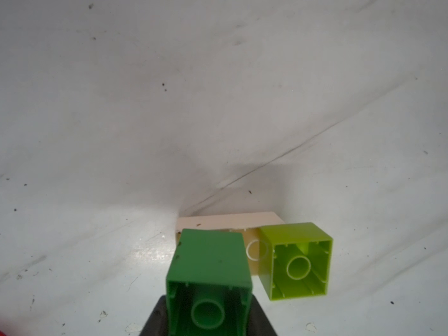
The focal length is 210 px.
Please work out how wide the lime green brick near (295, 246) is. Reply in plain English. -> I'd estimate 3.5 cm.
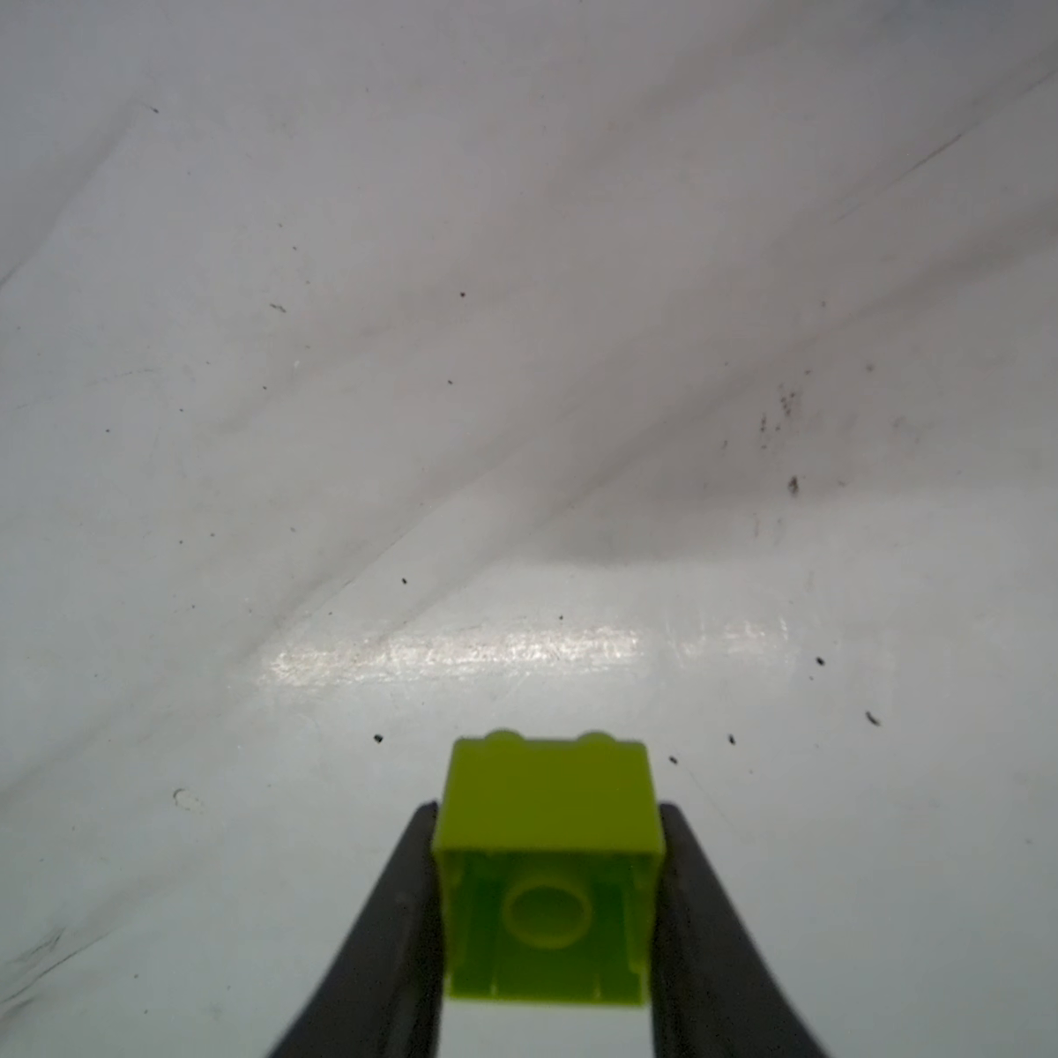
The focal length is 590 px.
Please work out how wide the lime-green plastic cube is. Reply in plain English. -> I'd estimate 3.1 cm.
